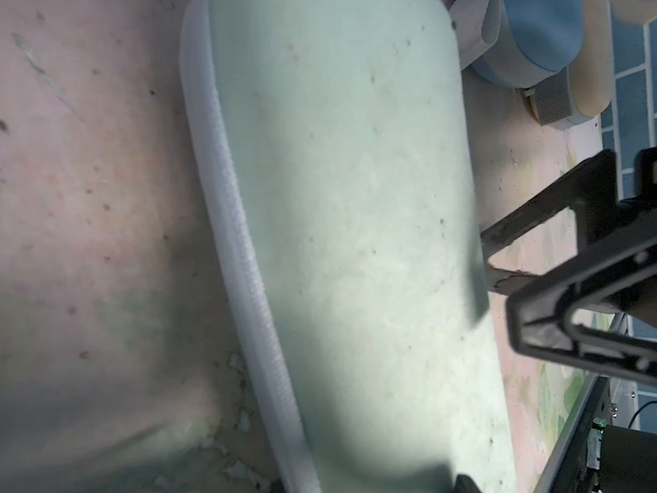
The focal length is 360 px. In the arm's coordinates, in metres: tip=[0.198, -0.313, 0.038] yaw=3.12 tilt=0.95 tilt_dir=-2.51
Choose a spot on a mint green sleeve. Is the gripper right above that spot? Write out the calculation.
Mint green sleeve: at (360, 223)
Spot straight below the gripper: (372, 481)
Offset right in the picture ≈ -0.016 m
Offset up in the picture ≈ 0.062 m
Picture right, in the arm's axes = (cos(yaw), sin(yaw)) = (cos(3.12), sin(3.12)) = (-1.000, 0.022)
Picture up, in the arm's axes = (-sin(yaw), cos(yaw)) = (-0.022, -1.000)
Move = offset right · picture right + offset up · picture up = -0.016 · (-1.000, 0.022) + 0.062 · (-0.022, -1.000) = (0.015, -0.062) m
Goal = tip + move = (0.198, -0.313) + (0.015, -0.062) = (0.213, -0.375) m
Distance to move = √(0.015² + (-0.062)²) = 0.064 m
Lined up (within 0.02 m)? 0.064 ≥ 0.02, so no
